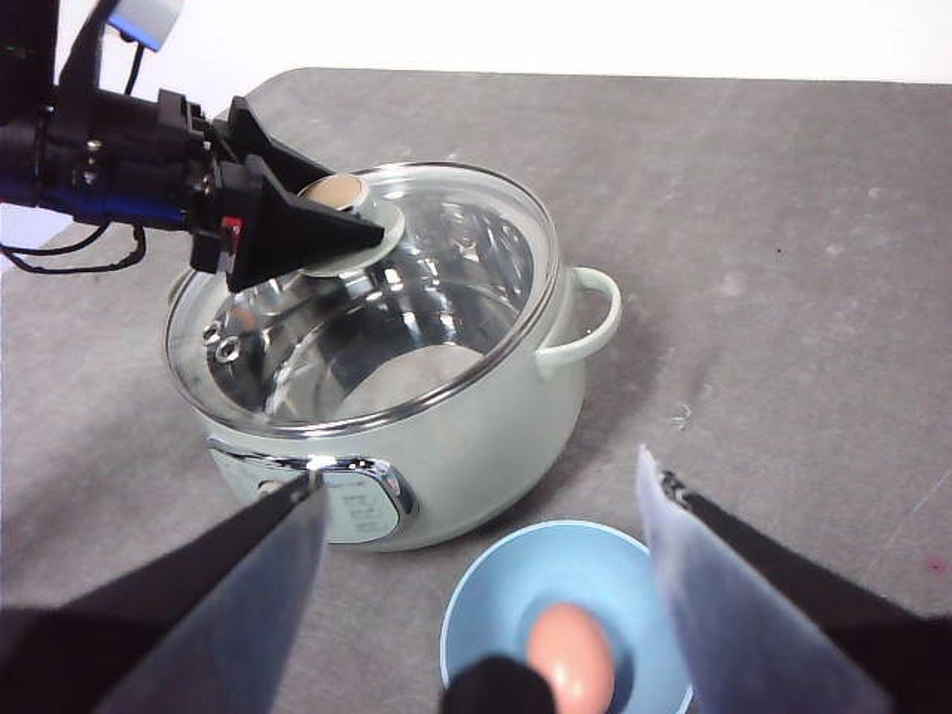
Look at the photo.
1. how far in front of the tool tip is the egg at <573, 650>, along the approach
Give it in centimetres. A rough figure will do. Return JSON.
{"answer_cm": 14}
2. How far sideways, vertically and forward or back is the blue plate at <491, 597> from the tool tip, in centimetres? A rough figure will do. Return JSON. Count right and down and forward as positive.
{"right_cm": 0, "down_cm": 17, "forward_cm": 17}
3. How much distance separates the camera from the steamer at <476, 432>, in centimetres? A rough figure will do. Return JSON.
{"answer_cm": 35}
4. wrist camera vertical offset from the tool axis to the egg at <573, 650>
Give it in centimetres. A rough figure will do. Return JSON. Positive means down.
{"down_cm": 18}
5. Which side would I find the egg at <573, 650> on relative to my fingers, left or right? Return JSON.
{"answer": "right"}
